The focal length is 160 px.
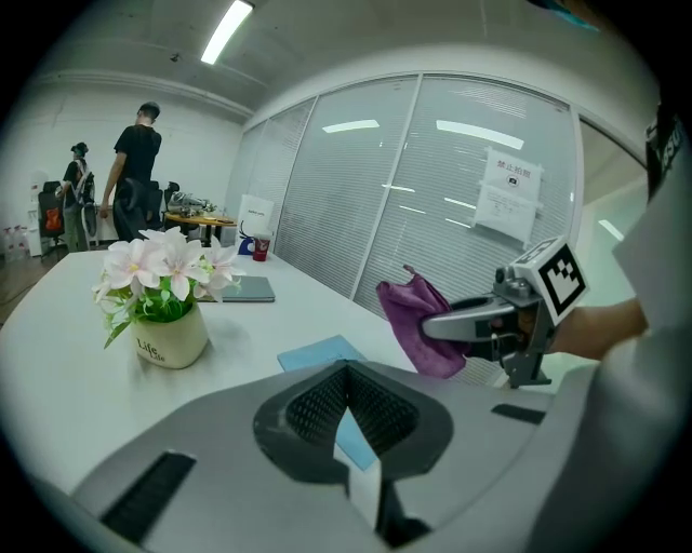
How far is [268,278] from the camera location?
1.845ft

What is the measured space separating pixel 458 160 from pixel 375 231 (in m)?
0.68

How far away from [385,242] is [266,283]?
765 millimetres

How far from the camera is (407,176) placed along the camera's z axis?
891mm

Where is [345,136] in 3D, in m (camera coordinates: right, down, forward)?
(-0.008, -1.180, 1.109)

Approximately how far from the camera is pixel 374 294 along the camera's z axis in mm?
1073

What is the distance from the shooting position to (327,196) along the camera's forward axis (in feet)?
4.09

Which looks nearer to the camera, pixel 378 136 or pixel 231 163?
pixel 378 136

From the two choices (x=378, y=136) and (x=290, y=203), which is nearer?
(x=378, y=136)

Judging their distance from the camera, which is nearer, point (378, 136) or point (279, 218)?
point (378, 136)

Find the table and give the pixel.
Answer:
[87,373]

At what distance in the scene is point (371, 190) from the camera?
1032mm

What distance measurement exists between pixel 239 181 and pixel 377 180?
8.719 ft

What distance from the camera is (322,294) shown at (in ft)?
1.87

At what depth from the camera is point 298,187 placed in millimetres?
1435

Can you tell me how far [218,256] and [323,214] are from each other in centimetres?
120.1

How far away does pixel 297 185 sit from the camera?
4.732 feet

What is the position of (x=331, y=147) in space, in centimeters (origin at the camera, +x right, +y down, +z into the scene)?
(-13.0, -113.8, 119.4)
